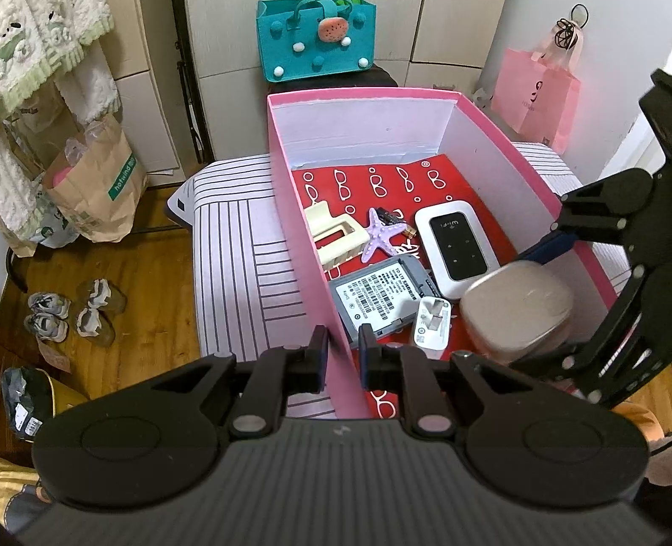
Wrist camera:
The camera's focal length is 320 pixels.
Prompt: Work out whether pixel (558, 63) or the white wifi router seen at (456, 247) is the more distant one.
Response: Pixel (558, 63)

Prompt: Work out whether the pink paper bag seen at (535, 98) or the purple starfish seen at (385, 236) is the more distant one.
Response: The pink paper bag

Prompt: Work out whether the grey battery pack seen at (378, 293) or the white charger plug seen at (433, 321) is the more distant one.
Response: The grey battery pack

